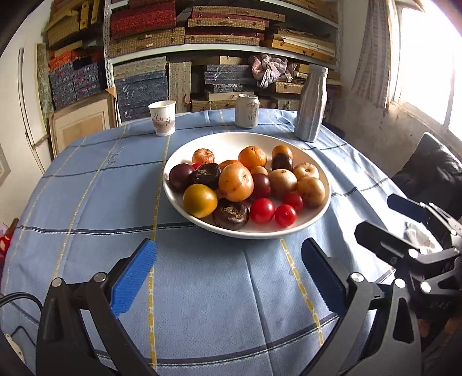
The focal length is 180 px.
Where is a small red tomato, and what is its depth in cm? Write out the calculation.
Location: (262, 209)
Edges: (262, 197), (262, 224)
Size in pixels = 224 − 197 = 27 px
True size ≈ 3.1 cm
Depth = focal length × true size ÷ size in pixels = 180 × 3.1 ÷ 27 = 20.7 cm
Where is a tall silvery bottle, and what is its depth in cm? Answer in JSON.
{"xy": [313, 95], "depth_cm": 36.2}
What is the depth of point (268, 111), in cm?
56.1
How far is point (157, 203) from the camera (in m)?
0.248
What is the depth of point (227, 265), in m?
0.183
